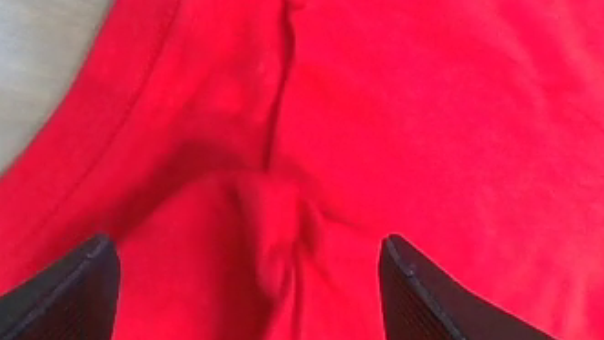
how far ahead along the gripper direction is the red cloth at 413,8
~10.2cm

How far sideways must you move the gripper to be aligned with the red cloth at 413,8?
5.0cm right

